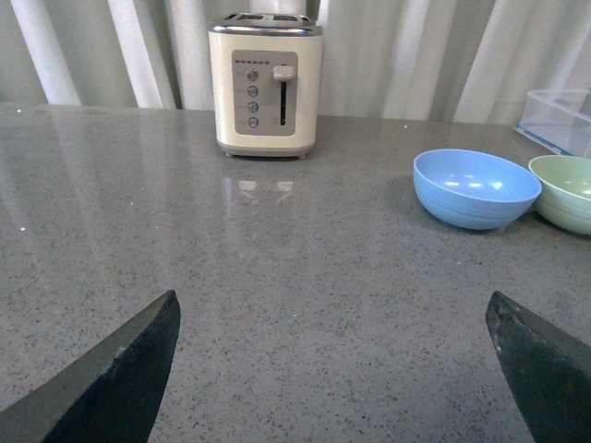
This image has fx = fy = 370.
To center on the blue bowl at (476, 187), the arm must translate right.
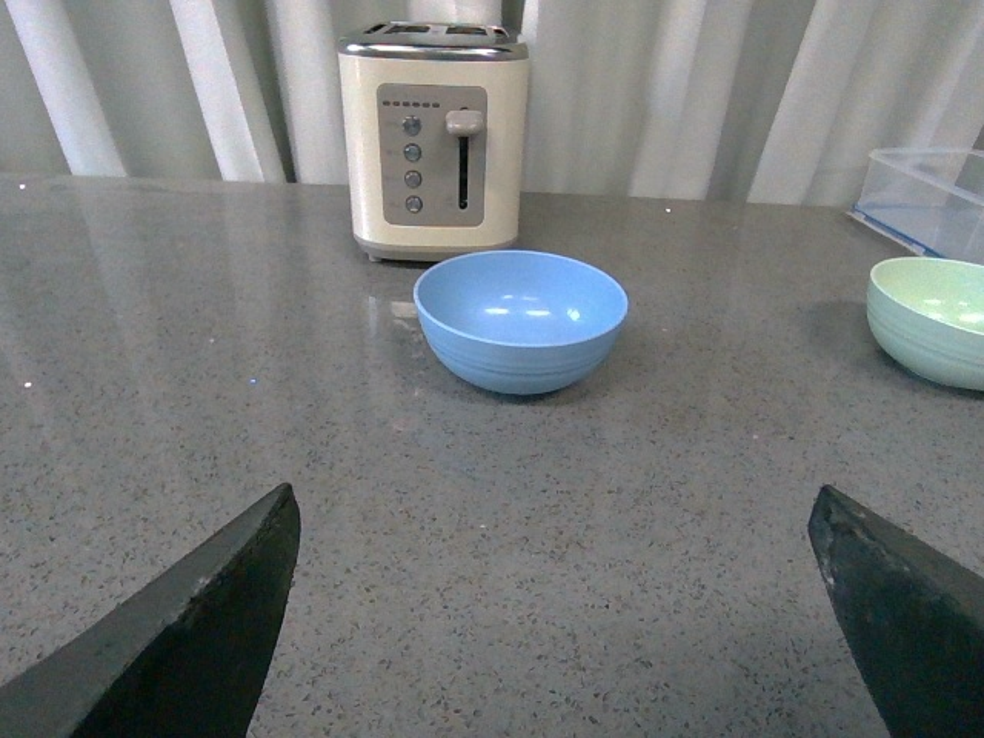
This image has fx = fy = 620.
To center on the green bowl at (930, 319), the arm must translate right.
